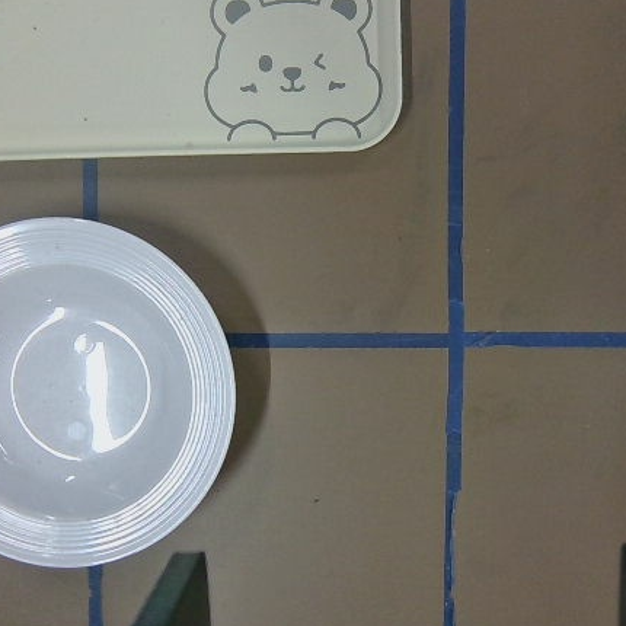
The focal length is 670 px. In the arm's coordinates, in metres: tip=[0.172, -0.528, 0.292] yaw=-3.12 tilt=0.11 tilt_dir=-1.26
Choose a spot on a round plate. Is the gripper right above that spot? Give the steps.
Round plate: pixel (63, 373)
Spot straight below the gripper: (393, 409)
Gap right in the image ≈ -0.219 m
Gap up in the image ≈ 0.029 m
Image right, in the arm's axes = (cos(yaw), sin(yaw)) = (cos(-3.12), sin(-3.12)) = (-1.000, -0.022)
Image up, in the arm's axes = (-sin(yaw), cos(yaw)) = (0.022, -1.000)
Move = gap right × image right + gap up × image up = -0.219 × (-1.000, -0.022) + 0.029 × (0.022, -1.000) = (0.220, -0.024) m
New position = tip + move = (0.172, -0.528) + (0.220, -0.024) = (0.392, -0.552) m
Distance to move = √(0.220² + (-0.024)²) = 0.221 m
Lined up (within 0.02 m)? 0.221 ≥ 0.02, so no
